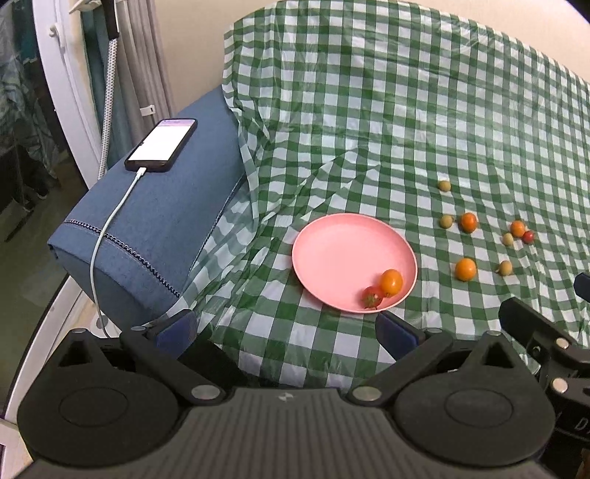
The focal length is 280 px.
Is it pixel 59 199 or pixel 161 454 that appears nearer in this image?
pixel 161 454

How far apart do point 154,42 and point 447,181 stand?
42.47 inches

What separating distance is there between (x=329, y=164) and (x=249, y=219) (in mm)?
246

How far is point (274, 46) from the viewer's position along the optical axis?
0.57m

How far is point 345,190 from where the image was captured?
55.8cm

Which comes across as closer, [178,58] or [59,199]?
[178,58]

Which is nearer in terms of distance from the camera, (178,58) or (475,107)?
(475,107)

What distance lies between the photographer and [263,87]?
60.1 cm

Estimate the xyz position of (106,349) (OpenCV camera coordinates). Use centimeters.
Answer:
(-6.4, 3.7, 7.7)

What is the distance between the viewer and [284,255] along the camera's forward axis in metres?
0.45

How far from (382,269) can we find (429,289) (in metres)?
0.09

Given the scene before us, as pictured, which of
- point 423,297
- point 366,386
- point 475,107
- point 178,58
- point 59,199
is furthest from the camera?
point 59,199

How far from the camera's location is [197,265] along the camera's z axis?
381mm

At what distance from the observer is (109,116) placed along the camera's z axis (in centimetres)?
59.3

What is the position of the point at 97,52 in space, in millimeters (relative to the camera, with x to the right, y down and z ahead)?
(-596, -606, 531)

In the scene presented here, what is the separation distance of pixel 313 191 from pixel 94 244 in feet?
1.39

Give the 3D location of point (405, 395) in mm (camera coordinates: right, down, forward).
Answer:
(29, 37, 56)

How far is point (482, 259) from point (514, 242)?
0.437 ft

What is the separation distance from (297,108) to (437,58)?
423mm

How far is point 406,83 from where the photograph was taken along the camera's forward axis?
1.898 feet

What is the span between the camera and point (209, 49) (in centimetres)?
78.6

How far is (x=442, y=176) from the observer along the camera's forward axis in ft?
1.94

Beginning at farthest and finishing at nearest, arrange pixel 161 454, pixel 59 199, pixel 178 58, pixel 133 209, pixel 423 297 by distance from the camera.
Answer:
1. pixel 59 199
2. pixel 178 58
3. pixel 423 297
4. pixel 133 209
5. pixel 161 454
